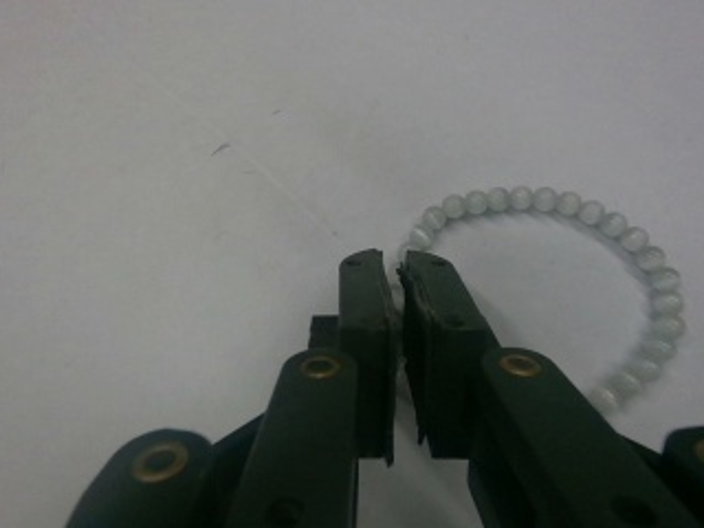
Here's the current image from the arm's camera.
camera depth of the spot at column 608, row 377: 86 millimeters
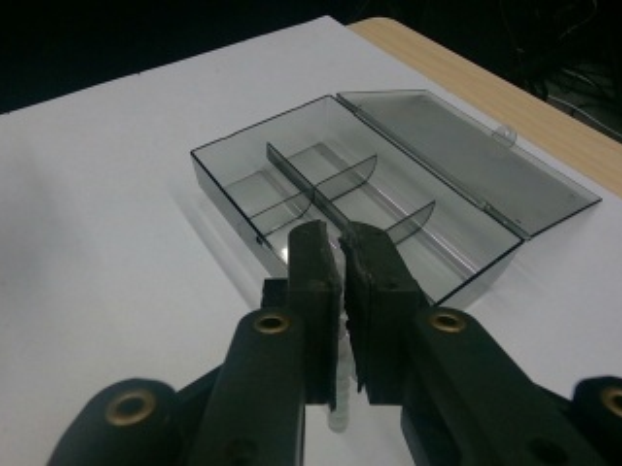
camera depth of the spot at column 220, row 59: 452 millimeters
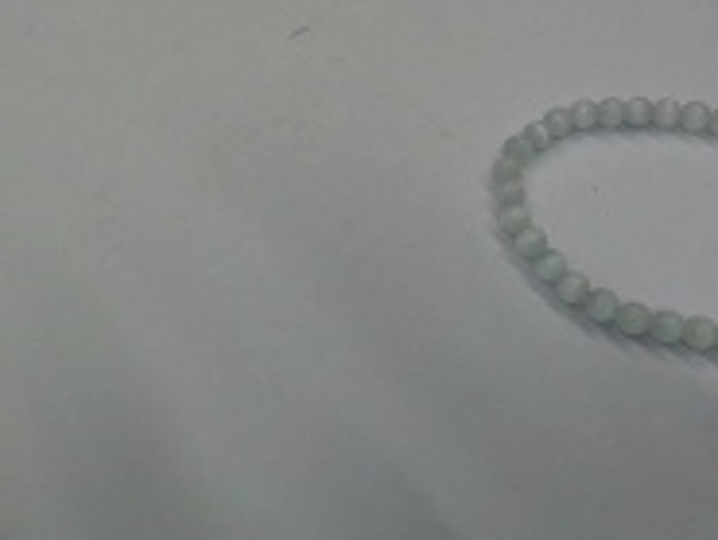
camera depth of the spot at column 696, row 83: 192 millimeters
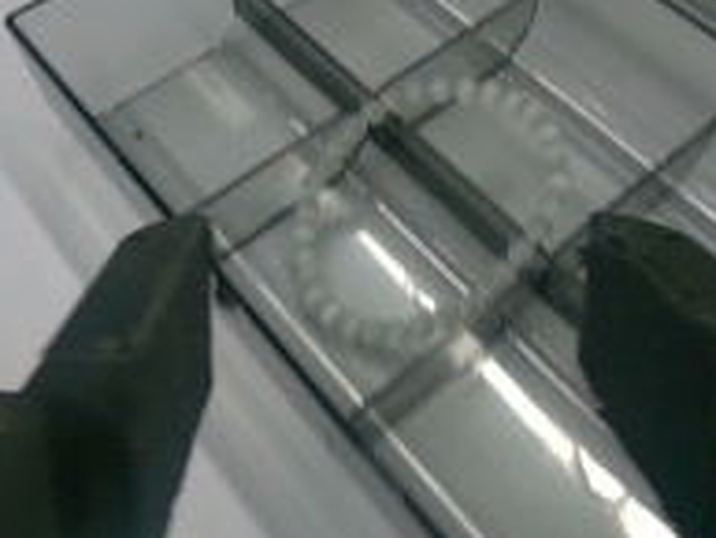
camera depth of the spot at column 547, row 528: 169 millimeters
